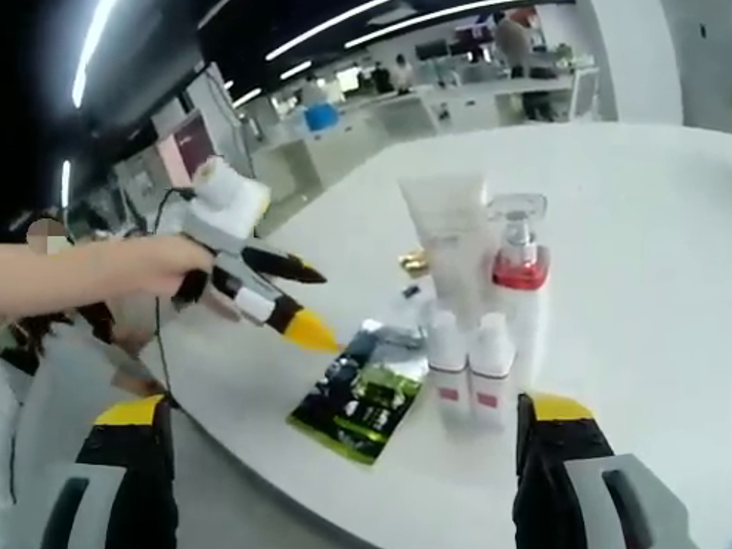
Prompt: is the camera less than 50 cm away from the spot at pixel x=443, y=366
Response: Yes

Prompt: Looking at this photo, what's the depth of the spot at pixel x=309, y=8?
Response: It's 308.0 cm away.

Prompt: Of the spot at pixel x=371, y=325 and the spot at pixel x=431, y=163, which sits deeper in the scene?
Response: That would be the spot at pixel x=431, y=163.

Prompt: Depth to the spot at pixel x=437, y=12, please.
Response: It's 327.5 cm away.

